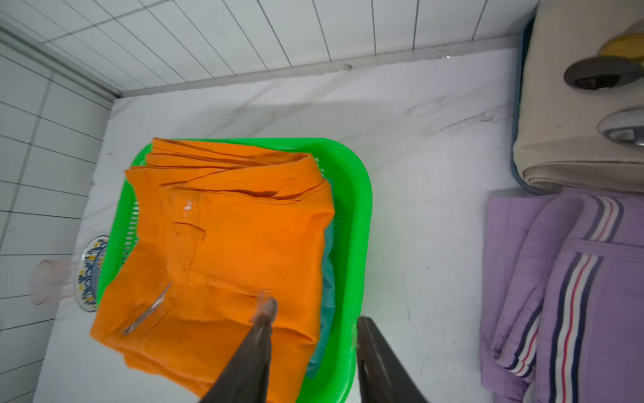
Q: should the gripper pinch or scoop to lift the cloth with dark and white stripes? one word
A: pinch
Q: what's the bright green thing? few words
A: a plastic basket
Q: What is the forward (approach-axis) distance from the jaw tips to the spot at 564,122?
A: 7.1 inches
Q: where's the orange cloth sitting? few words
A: in the green basket
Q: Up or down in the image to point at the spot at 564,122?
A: up
